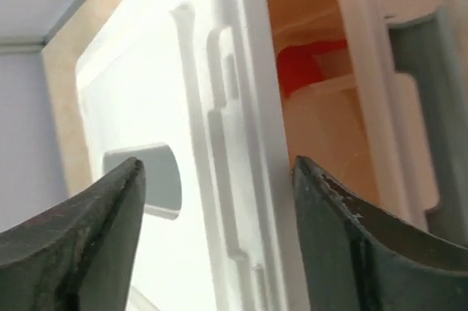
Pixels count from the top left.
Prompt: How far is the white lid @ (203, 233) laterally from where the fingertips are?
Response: 0.7 cm to the left.

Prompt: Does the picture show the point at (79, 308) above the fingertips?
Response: No.

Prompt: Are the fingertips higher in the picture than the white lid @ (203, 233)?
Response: Yes.

